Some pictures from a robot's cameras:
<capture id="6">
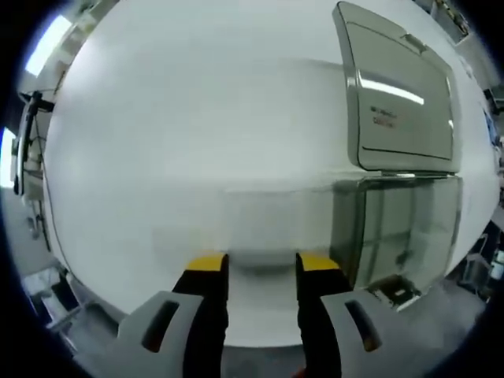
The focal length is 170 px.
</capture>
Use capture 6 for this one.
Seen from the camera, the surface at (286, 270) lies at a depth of 12.5 cm.
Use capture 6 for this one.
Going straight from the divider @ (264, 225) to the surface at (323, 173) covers 6.0 cm.
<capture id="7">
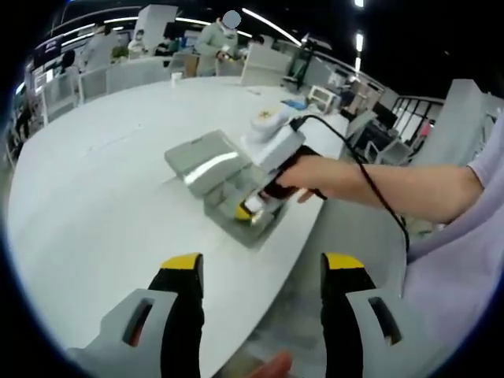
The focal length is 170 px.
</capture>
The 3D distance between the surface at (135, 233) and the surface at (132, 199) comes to 8.0 cm.
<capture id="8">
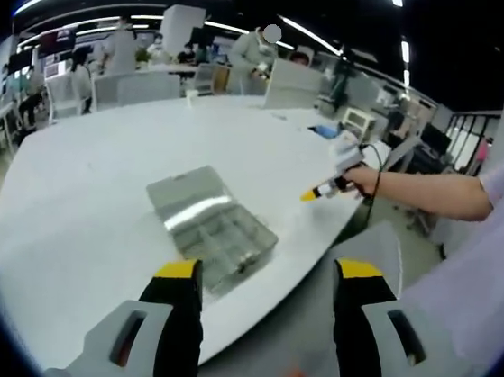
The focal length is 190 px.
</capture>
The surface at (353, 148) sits 37.6 cm from the camera.
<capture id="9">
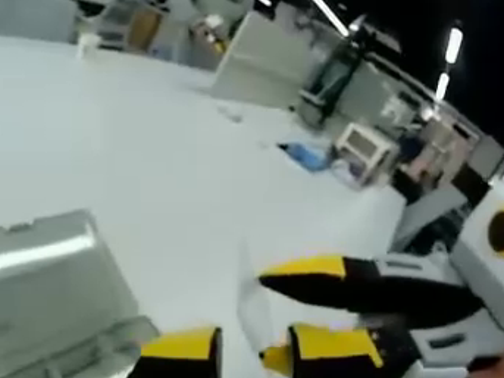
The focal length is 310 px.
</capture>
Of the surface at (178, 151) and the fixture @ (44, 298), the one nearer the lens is the fixture @ (44, 298).
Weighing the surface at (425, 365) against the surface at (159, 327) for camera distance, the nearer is the surface at (425, 365).
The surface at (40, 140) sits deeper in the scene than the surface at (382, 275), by 27.5 cm.
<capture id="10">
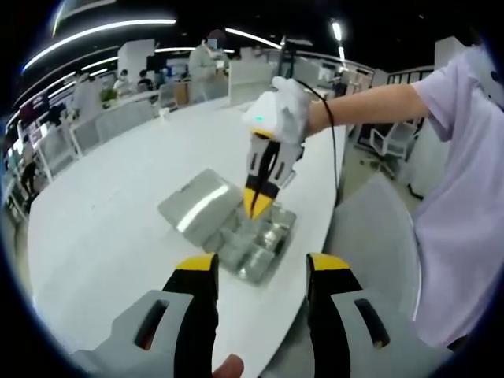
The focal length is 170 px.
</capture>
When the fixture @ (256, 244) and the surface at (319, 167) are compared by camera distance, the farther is the surface at (319, 167).
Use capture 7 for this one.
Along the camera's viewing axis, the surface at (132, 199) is 26.8 cm out.
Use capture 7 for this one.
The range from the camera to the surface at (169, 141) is 43.2 cm.
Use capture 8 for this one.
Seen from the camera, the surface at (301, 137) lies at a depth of 95.3 cm.
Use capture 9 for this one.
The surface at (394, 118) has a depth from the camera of 514.8 cm.
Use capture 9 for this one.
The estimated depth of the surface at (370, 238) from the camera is 83.5 cm.
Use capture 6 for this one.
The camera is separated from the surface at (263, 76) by 12.5 cm.
